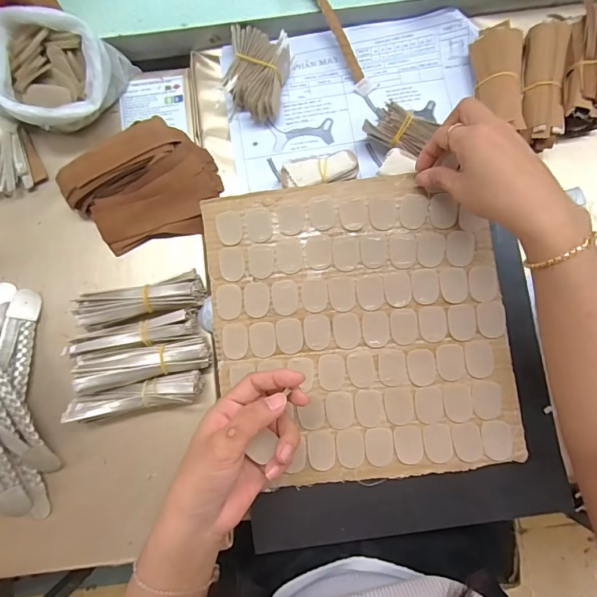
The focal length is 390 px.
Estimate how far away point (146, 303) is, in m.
0.387
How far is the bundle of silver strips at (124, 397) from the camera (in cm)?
38.4
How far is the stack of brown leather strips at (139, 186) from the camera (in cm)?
41.6
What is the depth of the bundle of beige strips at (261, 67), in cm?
43.3
